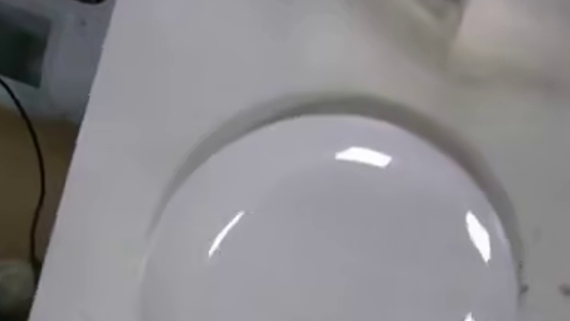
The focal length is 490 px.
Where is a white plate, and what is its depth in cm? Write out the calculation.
Position in the image: (330, 241)
Edges: (145, 268), (509, 244)
Apparent size = √((509 - 145)² + (268 - 244)²) = 365 px
True size ≈ 29.6 cm
Depth = focal length × true size / apparent size = 490 × 29.6 / 365 = 39.7 cm
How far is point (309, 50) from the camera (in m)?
0.406
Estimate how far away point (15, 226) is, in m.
1.067
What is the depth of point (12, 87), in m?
0.856
